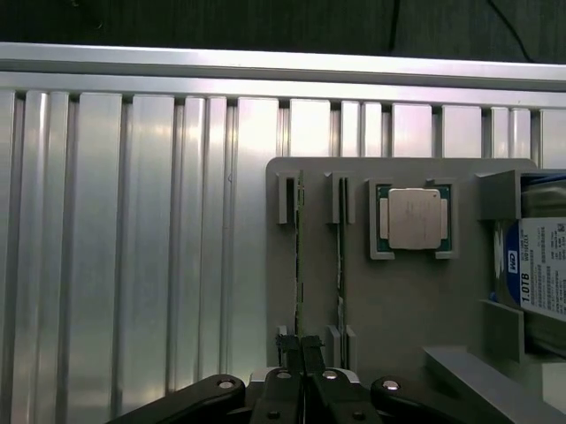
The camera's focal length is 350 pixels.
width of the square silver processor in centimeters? About 4.4 centimetres
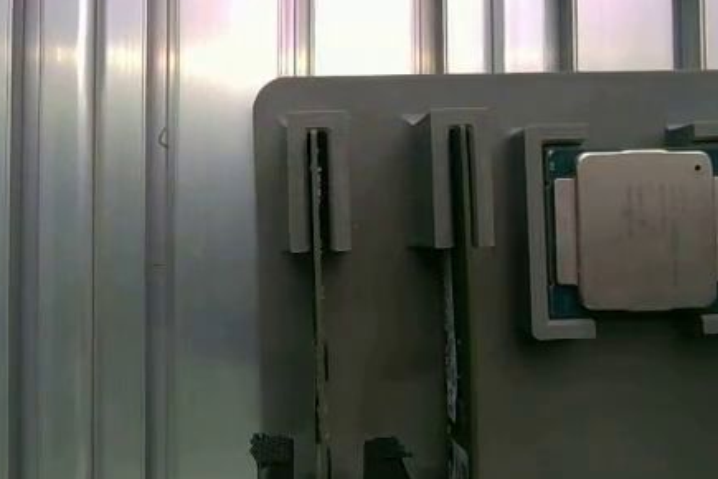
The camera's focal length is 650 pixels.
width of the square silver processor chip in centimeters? About 3.8 centimetres
